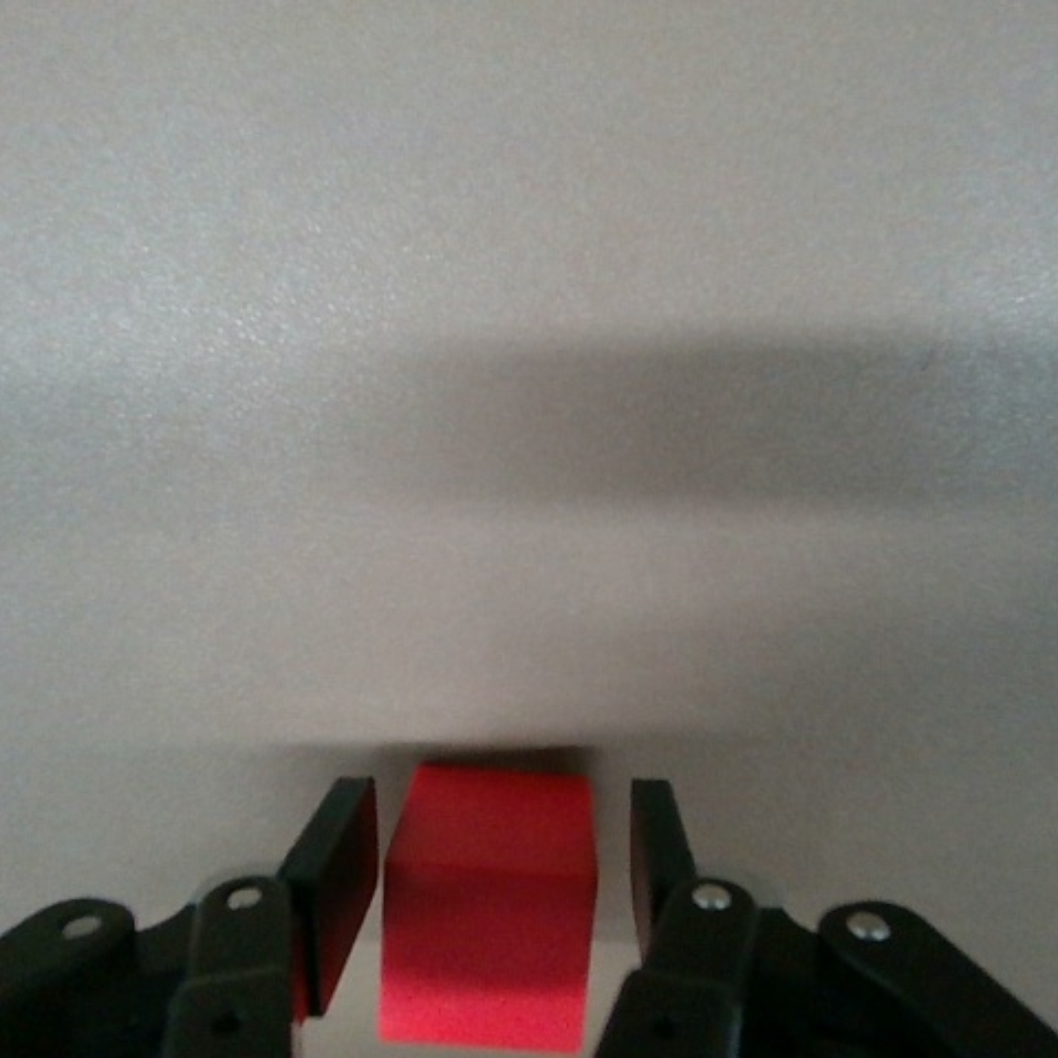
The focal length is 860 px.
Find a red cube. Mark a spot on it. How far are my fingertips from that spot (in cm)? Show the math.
Where the fingertips would meet: at (501, 861), depth ≈ 16.4 cm
Red cube: at (492, 904), depth ≈ 13.7 cm
Ahead = object depth − fingertip depth = 13.7 − 16.4 = -2.7 cm
Right of the fingertips ≈ 0.0 cm
Down from the fingertips ≈ -0.3 cm
Straight-line distance = √(ahead² + right² + down²) = √((-2.7)² + 0.0² + (-0.3)²) = 2.7 cm
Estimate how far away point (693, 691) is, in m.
0.16
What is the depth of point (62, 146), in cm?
14.6
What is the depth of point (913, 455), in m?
0.15
